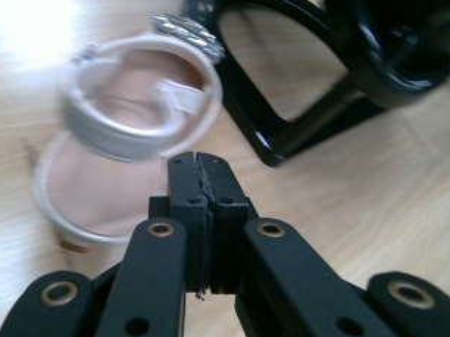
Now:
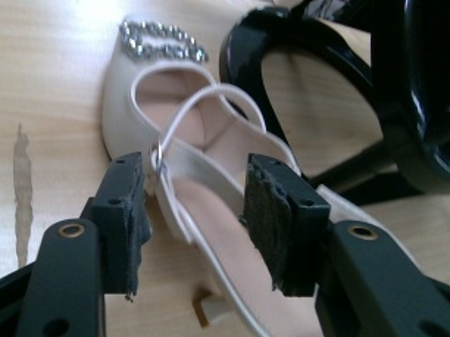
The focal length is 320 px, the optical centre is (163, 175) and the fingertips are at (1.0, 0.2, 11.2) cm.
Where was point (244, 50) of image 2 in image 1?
[202, 16]
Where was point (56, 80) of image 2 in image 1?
[42, 88]
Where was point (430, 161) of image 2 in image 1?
[387, 80]
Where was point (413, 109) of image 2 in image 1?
[363, 38]
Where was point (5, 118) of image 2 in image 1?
[9, 136]
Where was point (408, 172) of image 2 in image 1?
[371, 95]
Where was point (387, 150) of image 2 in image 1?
[352, 80]
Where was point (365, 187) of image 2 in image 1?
[340, 117]
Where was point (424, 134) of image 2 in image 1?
[381, 59]
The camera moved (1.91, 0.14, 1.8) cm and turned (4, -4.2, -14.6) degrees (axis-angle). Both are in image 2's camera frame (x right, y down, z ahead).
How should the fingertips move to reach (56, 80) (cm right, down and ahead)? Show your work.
In image 1: (42, 88)
Lens distortion: small
Corrected for the turn = (42, 88) rotated by (-4, 4.2, 14.6) degrees = (92, 89)
Disparity in x = 92 - 56 = 36 px
Pixels from centre = 92 - 163 = -71 px
Depth = (focal length × move right - pixels from centre × move ahead) / disparity = (320 × 1.91 - (-71) × 1.8) / 36 = (611.2 - (-127.8)) / 36 = 739 / 36 = 20.5 cm
Right of the camera = (x - centre x) × depth / focal length = (56 - 163) × 20.5 / 320 = -6.9 cm
Down from the camera = (y - centre y) × depth / focal length = (80 - 175) × 20.5 / 320 = -6.1 cm
From the fingertips = (right, down, depth) - fingertips = (-6.9, -6.1, 20.5) - (1.0, 0.2, 11.2) = (-7.9, -6.3, 9.3) cm
Would closing now pinch that exact spot? no
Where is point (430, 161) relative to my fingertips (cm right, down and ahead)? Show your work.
In image 1: (387, 80)
Lens distortion: small
Corrected for the turn = (387, 80) rotated by (-4, 4.2, 14.6) degrees = (436, 164)
Disparity in x = 436 - 430 = 6 px, too small to triangulate
Depth ≈ 15.8 cm
Right of the camera = (x - centre x) × depth / focal length = (430 - 163) × 15.8 / 320 = 13.2 cm
Down from the camera = (y - centre y) × depth / focal length = (161 - 175) × 15.8 / 320 = -0.7 cm
From the fingertips = (right, down, depth) - fingertips = (13.2, -0.7, 15.8) - (1.0, 0.2, 11.2) = (12.2, -0.9, 4.6) cm
Would closing now pinch that exact spot? no
